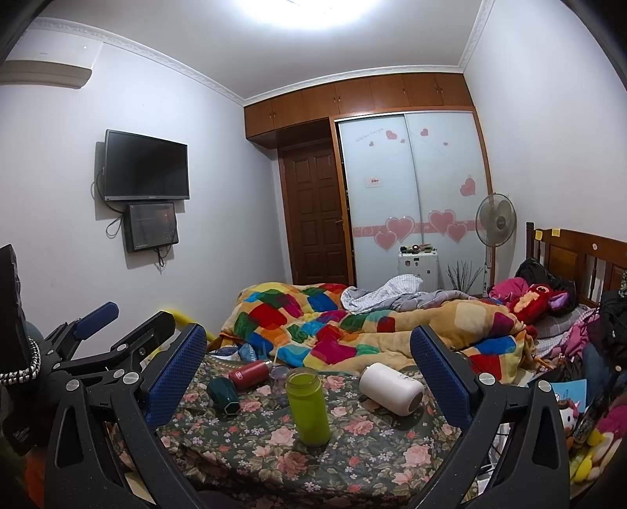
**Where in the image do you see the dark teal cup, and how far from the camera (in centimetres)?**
column 223, row 394, 47.5 centimeters

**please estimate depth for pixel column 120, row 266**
It's roughly 109.9 centimeters from the lens.

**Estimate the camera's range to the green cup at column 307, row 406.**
Roughly 33.8 centimeters from the viewpoint.

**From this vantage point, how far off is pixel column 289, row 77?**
About 197.5 centimeters.

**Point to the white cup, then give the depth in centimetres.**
column 392, row 387, 40.9 centimeters

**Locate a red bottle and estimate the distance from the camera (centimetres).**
column 250, row 373, 57.3 centimeters

